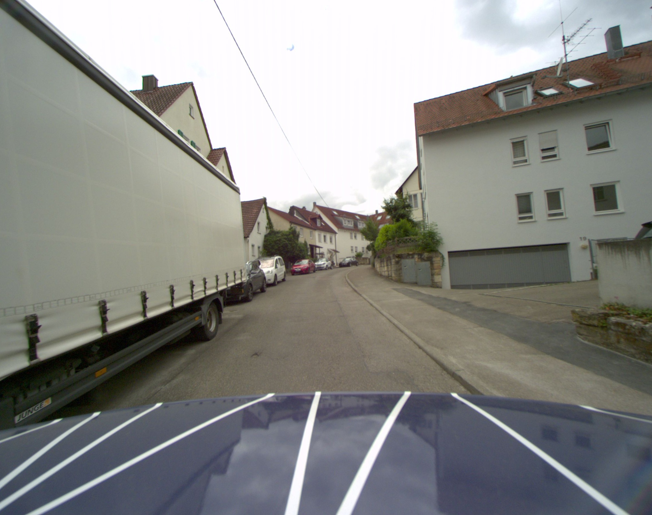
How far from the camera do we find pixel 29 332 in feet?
5.78

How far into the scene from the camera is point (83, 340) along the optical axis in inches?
86.5

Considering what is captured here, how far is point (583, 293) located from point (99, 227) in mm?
10621

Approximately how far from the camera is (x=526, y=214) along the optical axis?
12900 mm

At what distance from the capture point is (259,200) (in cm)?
2929

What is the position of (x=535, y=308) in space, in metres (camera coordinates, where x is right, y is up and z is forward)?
(4.83, -1.19, 6.30)

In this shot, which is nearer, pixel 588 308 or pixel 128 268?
pixel 128 268

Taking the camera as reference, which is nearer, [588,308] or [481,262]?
[588,308]

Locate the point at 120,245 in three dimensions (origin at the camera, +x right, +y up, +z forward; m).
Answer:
(-2.17, 0.13, 2.71)

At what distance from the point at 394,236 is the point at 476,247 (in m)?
4.04

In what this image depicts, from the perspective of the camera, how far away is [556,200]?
44.1 feet

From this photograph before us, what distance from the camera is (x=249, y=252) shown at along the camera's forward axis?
81.4 ft

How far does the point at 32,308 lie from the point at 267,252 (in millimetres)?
28111

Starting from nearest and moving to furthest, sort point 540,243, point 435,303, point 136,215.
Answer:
point 136,215, point 435,303, point 540,243

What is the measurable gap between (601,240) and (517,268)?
3.26m

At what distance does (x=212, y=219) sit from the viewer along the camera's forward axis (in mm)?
5320

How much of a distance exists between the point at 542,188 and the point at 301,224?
27.6 meters

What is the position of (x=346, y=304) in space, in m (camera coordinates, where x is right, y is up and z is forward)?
(0.69, -1.67, 9.45)

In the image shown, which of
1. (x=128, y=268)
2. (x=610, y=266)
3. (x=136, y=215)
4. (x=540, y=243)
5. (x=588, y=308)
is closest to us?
(x=128, y=268)

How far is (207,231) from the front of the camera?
16.6ft

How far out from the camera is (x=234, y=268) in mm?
6474

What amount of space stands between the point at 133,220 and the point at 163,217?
62 centimetres

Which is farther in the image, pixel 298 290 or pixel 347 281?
pixel 347 281
